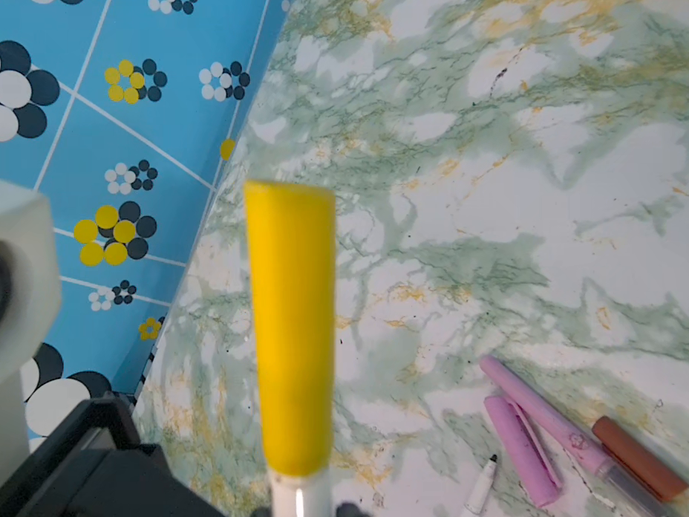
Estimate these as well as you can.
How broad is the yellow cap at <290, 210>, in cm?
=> 1.1 centimetres
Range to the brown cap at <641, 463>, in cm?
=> 23.3 centimetres
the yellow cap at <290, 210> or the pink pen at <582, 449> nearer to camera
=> the yellow cap
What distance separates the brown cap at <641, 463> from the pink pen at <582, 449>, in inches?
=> 1.0 inches
